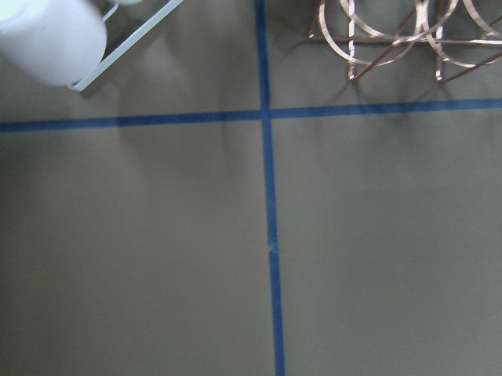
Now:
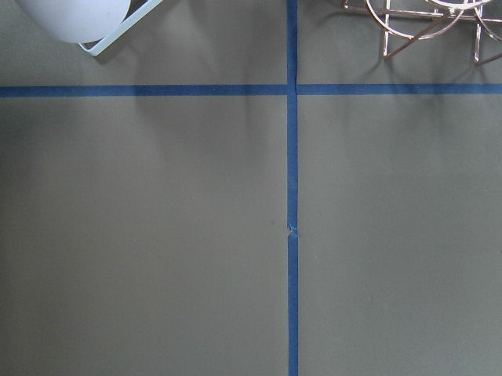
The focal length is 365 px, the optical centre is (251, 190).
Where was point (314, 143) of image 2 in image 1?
[288, 164]
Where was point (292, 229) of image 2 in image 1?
[273, 245]
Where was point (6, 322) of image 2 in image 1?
[5, 345]
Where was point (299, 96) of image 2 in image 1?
[272, 120]
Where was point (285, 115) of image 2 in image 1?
[260, 138]
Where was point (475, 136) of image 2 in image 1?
[442, 150]
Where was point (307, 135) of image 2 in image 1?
[281, 157]
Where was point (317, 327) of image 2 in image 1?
[300, 339]
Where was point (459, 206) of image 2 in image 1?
[431, 217]
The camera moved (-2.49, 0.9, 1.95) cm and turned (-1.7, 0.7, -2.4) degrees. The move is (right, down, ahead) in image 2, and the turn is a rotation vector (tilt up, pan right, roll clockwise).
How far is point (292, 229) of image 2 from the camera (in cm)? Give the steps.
In image 1: (273, 245)
Lens distortion: small
With the camera's turn undone = (273, 245) rotated by (1.7, -0.7, 2.4) degrees = (266, 235)
Disparity in x = 266 − 292 = -26 px
Pixels from centre = 266 − 251 = 15 px
Depth = (focal length × move right − pixels from centre × move ahead) ÷ disparity = (365 × (-2.49) − 15 × 1.95) ÷ (-26) = (-908.85 − 29.25) ÷ (-26) = -938.1 ÷ (-26) = 36.1 cm
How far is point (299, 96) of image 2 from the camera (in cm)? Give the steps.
In image 1: (272, 120)
Lens distortion: small
With the camera's turn undone = (272, 120) rotated by (1.7, -0.7, 2.4) degrees = (271, 110)
Disparity in x = 271 − 299 = -28 px
Pixels from centre = 271 − 251 = 20 px
Depth = (focal length × move right − pixels from centre × move ahead) ÷ disparity = (365 × (-2.49) − 20 × 1.95) ÷ (-28) = (-908.85 − 39) ÷ (-28) = -947.85 ÷ (-28) = 33.9 cm
